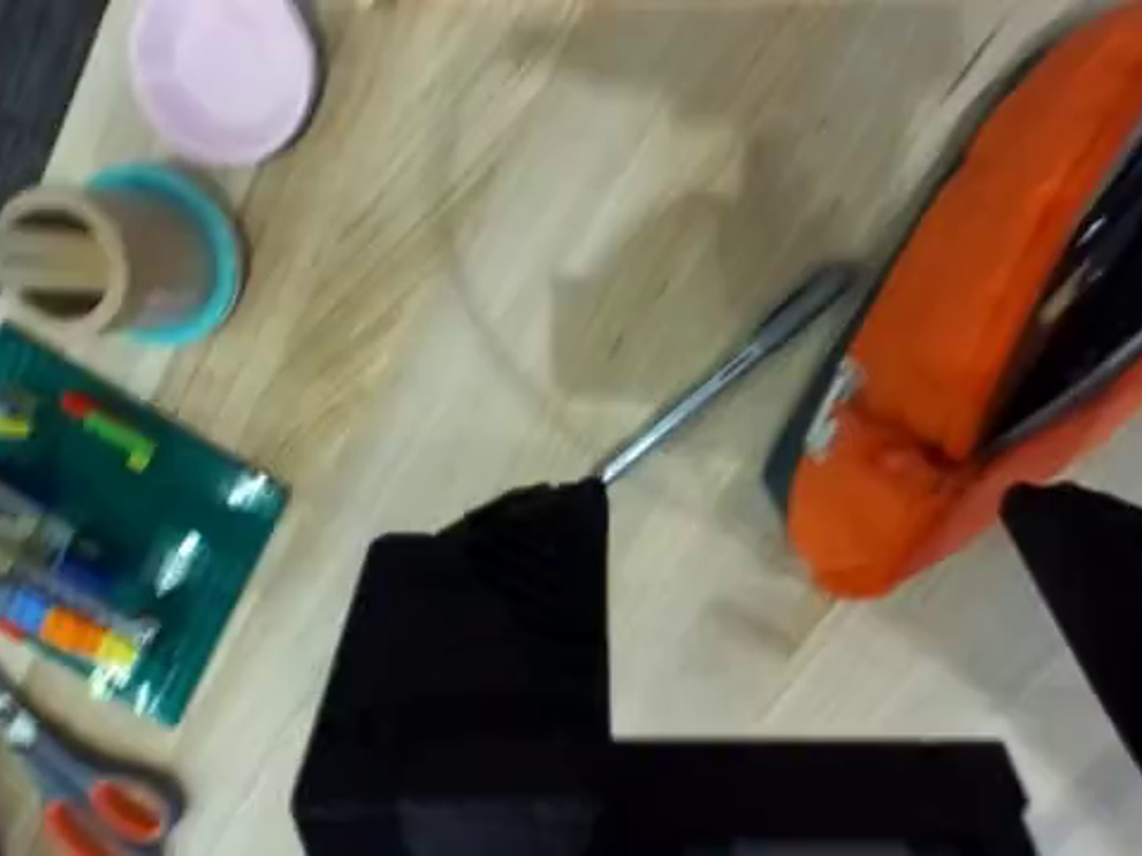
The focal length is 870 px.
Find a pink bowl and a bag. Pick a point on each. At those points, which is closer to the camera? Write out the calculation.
Pink bowl: pixel (224, 58), depth ≈ 35.8 cm
Bag: pixel (998, 310), depth ≈ 25.8 cm
Compare the depths: 25.8 < 35.8
Answer: bag
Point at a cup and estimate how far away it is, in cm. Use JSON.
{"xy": [117, 250], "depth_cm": 32.4}
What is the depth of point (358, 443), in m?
0.406
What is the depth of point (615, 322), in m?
0.372
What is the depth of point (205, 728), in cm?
46.4
